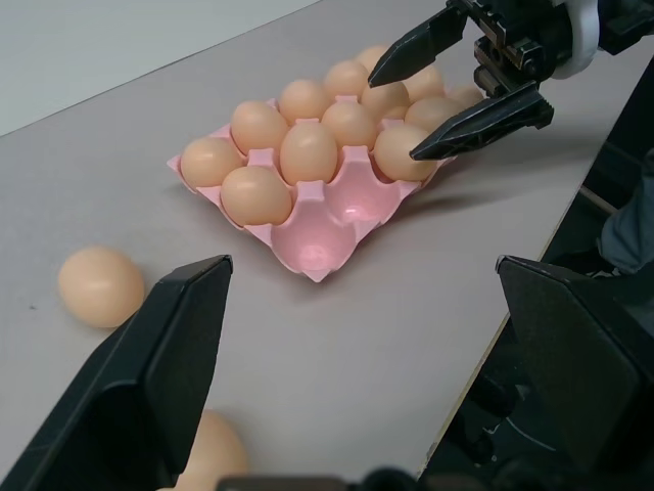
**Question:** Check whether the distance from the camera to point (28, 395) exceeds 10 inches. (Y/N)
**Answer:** N

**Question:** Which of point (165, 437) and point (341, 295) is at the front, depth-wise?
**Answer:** Point (165, 437)

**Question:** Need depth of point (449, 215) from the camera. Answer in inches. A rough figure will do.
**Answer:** 12 inches

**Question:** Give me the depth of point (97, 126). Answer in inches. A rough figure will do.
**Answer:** 13 inches

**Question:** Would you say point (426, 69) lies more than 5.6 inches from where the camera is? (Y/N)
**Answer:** Y

